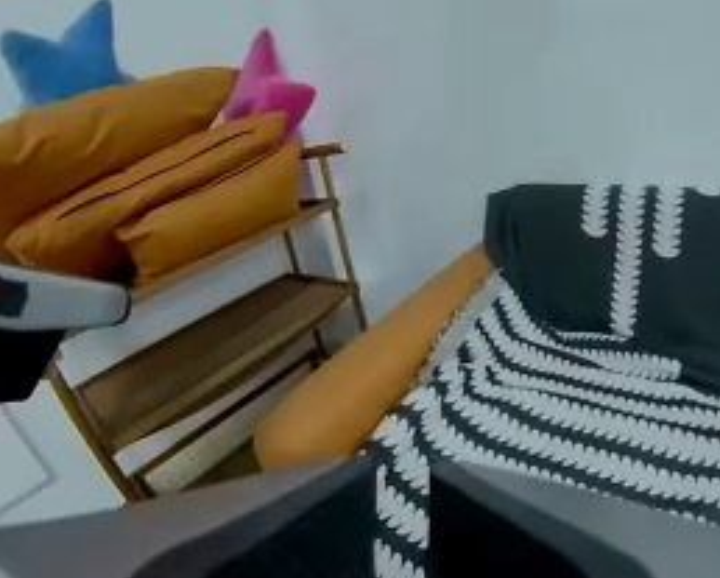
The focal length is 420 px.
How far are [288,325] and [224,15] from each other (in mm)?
800

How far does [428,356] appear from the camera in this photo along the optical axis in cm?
64.4

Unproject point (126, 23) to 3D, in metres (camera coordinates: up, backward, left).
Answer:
(0.585, -0.796, 0.542)

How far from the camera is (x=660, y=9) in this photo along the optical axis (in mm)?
502

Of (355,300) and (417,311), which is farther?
(355,300)

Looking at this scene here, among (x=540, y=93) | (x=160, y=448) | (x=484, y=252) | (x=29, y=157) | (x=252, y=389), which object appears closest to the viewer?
(x=29, y=157)

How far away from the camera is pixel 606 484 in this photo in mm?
446

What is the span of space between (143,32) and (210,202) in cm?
50.6

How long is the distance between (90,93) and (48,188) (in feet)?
0.54

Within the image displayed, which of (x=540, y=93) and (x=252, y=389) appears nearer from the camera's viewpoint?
(x=540, y=93)

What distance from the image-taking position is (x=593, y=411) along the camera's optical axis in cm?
55.5

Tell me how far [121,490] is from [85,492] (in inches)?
14.94

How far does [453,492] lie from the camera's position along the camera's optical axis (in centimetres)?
8.7

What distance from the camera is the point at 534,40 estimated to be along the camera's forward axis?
2.205 feet

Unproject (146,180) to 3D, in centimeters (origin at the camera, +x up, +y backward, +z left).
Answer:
(17.5, -65.1, 35.6)

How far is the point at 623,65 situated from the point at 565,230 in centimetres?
32.2

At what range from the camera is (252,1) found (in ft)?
3.19

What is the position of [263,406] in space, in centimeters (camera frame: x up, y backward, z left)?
(-35.5, -125.2, 29.4)

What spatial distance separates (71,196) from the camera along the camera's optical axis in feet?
1.92

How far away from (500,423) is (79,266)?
28.82 inches

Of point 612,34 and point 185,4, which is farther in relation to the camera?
point 185,4

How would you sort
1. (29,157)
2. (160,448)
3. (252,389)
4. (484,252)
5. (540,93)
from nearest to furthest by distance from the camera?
(29,157)
(540,93)
(484,252)
(160,448)
(252,389)

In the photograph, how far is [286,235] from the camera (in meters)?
1.19
